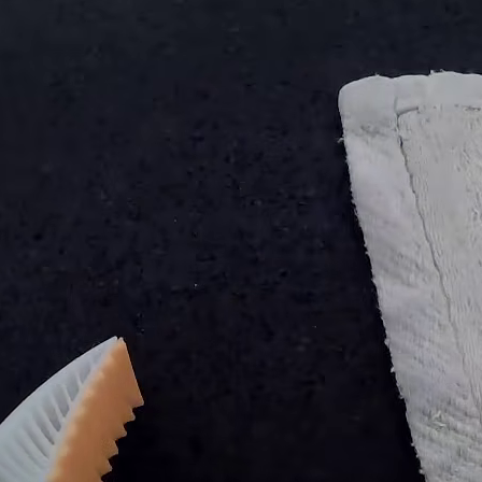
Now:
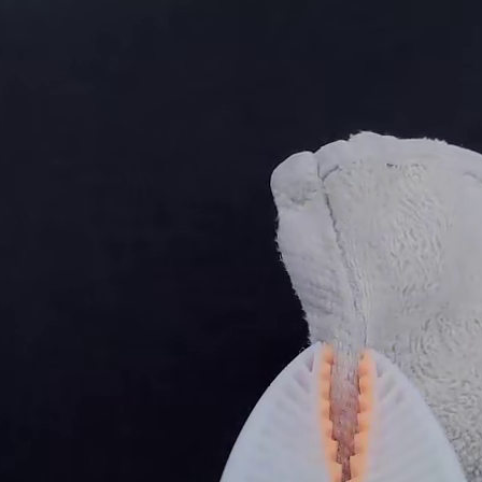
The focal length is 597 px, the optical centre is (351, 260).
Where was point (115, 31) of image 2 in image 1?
out of view
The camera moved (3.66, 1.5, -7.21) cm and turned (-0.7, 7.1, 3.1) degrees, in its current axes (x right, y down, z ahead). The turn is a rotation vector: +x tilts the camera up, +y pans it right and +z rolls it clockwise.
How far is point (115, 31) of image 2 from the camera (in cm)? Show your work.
In image 1: out of view, so can't triangulate
Depth by eye ≈ 22.3 cm
